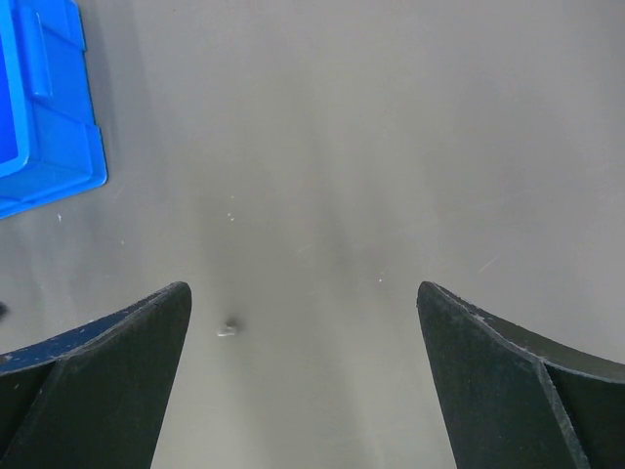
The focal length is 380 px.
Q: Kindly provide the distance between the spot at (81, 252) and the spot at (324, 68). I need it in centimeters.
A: 27.8 centimeters.
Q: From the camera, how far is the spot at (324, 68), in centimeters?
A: 31.0 centimeters.
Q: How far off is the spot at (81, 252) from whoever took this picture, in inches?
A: 14.1 inches.
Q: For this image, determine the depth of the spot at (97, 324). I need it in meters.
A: 0.099 meters.
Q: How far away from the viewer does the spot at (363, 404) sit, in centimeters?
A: 28.8 centimeters.
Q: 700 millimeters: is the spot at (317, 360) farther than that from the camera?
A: No.
